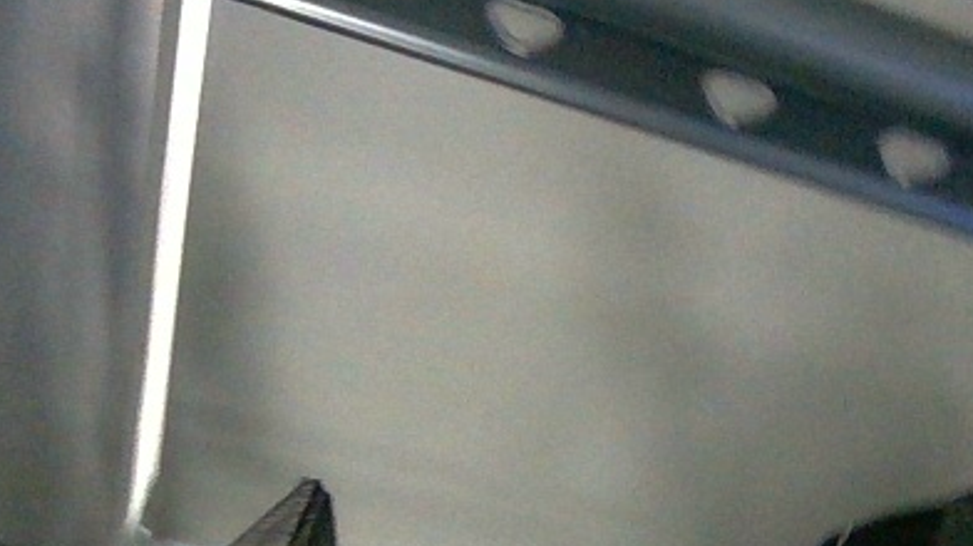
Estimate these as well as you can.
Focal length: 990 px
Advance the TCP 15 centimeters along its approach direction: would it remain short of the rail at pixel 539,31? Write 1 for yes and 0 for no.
1

